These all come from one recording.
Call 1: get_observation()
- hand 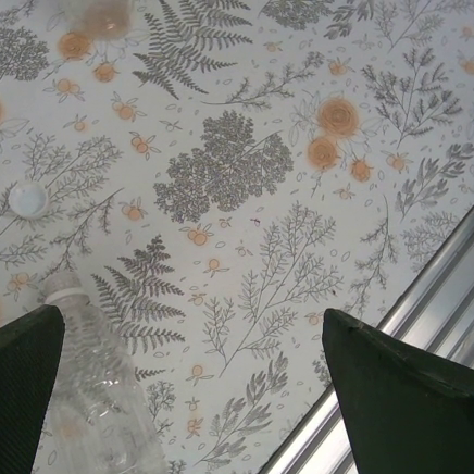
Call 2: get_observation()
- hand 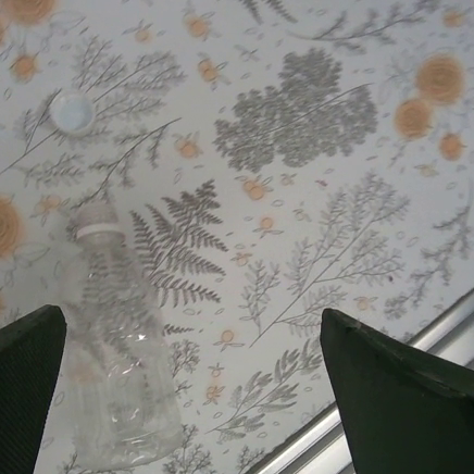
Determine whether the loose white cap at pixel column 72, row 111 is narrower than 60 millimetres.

Yes

